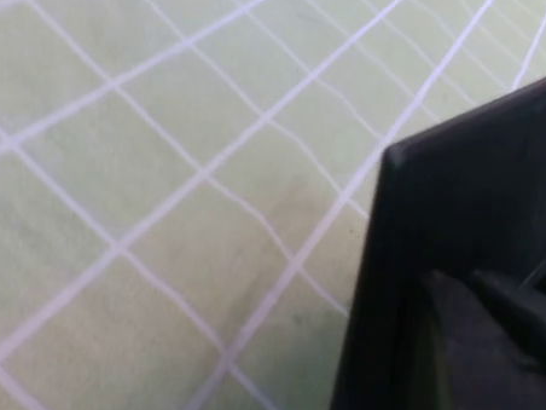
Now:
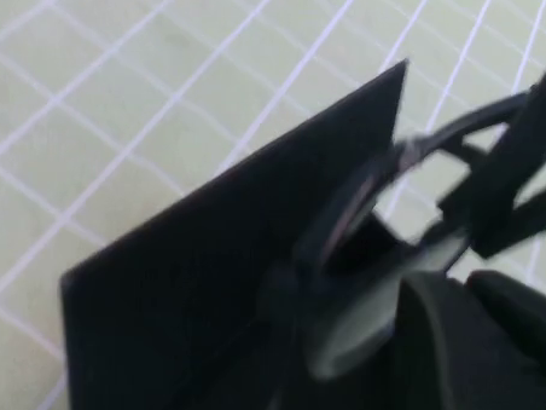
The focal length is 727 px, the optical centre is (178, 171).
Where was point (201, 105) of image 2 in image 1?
[339, 84]
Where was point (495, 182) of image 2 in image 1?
moved
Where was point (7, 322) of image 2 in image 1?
[141, 279]
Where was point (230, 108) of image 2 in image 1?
[368, 95]
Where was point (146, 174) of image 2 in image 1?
[289, 143]
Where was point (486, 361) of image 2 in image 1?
on the gripper
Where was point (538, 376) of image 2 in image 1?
on the gripper
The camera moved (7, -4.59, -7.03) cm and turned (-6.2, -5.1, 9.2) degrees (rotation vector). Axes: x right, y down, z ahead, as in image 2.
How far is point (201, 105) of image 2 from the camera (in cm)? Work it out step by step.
In image 1: (339, 84)
Lens distortion: small
Corrected for the turn = (339, 84) rotated by (6.2, 5.1, -9.2) degrees = (389, -31)
Shift in x = 389 - 201 = 188 px
Pixels from centre = 389 - 178 = 211 px
Depth = (focal length · move right - pixels from centre · move ahead) / shift = (727 · 7 - 211 · (-7.03)) / 188 = (5089 - (-1483.33)) / 188 = 6572.33 / 188 = 35.0 cm
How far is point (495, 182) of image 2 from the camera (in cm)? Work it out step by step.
In image 1: it moved, so can't triangulate
Depth by eye ≈ 14.7 cm
